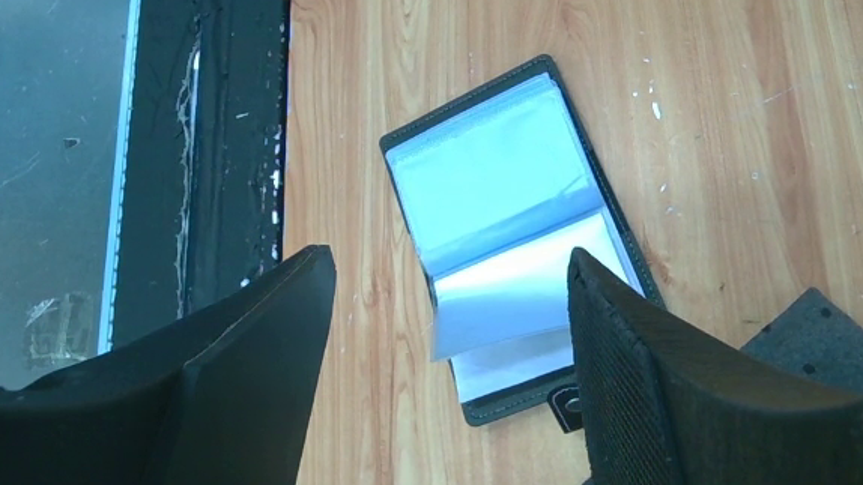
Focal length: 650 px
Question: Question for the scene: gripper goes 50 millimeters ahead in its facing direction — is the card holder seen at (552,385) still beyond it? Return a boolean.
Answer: False

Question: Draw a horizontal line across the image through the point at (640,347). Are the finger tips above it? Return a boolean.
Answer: True.

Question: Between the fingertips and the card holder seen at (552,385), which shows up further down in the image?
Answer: The card holder seen at (552,385).

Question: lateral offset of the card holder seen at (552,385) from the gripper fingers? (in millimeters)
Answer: Right 43 millimeters.

